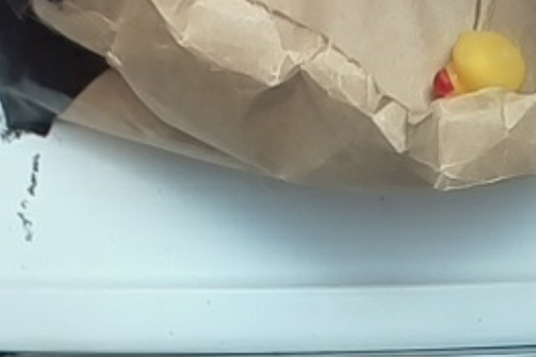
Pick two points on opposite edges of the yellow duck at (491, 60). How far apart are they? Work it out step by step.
True size ≈ 3.2 cm
Opposite edges: (448, 65), (523, 57)
Size in the image = √((523 − 448)² + (65 − 57)²) = 75 px
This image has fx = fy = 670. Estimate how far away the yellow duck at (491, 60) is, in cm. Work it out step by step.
Depth = focal length × true size ÷ size in the image = 670 × 3.2 ÷ 75 = 28.6 cm
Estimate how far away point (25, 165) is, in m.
0.275
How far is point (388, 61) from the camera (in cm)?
28.2
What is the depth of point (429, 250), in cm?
27.7
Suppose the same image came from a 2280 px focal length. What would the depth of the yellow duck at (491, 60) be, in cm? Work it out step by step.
Depth = focal length × true size ÷ size in the image = 2280 × 3.2 ÷ 75 = 97.3 cm
